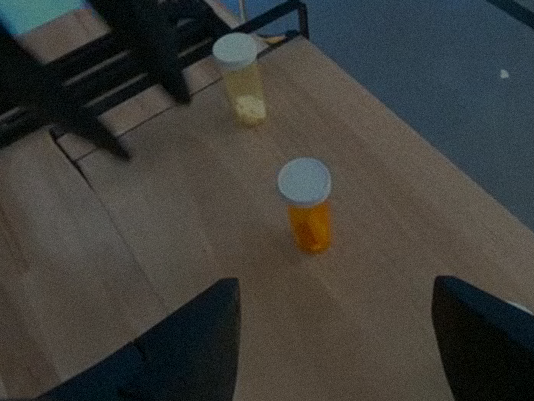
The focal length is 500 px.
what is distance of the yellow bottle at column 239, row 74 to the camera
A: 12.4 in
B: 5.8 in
A

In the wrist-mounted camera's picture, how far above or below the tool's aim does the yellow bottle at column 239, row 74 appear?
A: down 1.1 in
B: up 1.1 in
B

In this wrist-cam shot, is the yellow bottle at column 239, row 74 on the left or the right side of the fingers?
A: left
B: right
A

